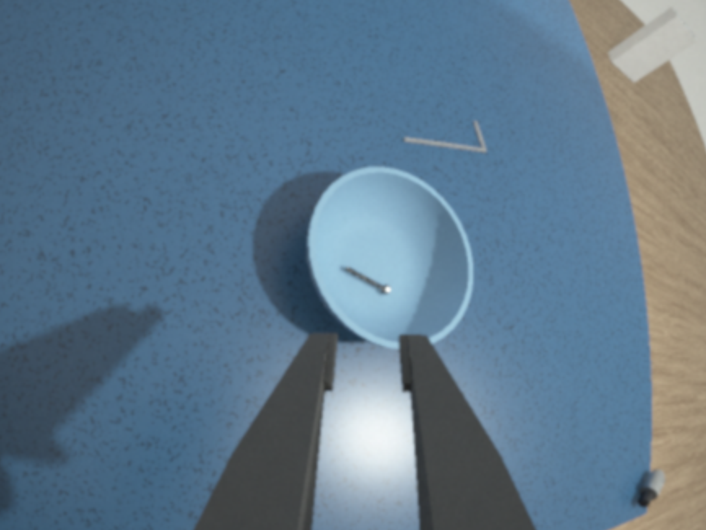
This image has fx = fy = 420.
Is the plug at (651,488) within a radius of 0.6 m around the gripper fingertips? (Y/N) Y
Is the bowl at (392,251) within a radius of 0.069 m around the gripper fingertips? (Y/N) N
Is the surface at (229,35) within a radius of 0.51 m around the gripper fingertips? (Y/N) Y
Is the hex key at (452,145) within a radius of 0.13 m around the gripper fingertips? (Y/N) N
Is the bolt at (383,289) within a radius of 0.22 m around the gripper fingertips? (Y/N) Y
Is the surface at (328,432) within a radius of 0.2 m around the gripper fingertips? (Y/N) Y
